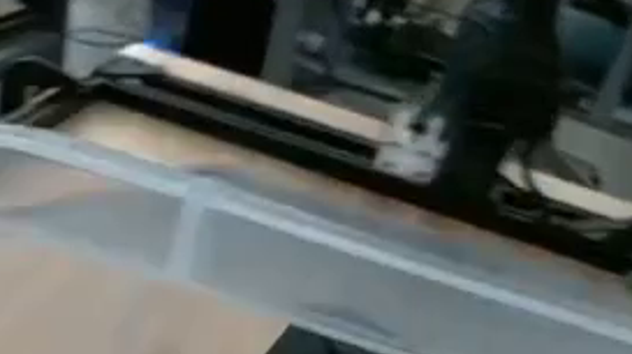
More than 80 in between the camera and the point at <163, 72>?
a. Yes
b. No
b. No
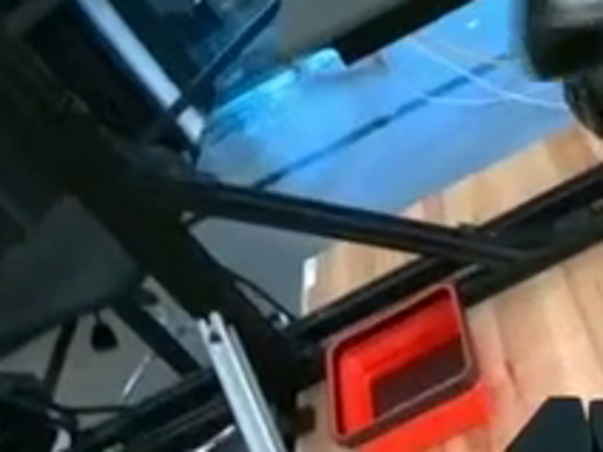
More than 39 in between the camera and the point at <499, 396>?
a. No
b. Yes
a. No
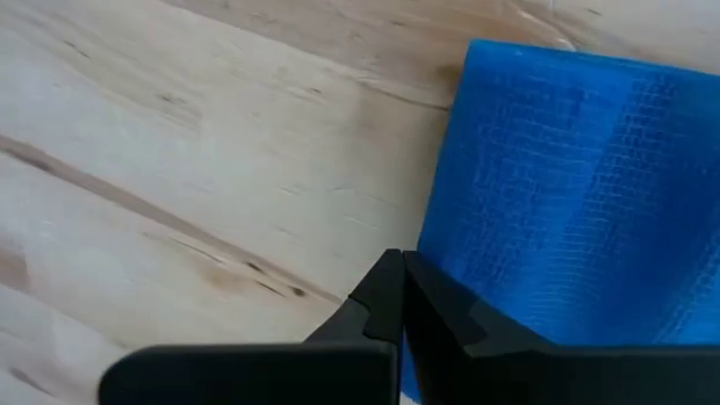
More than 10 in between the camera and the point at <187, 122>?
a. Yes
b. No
b. No
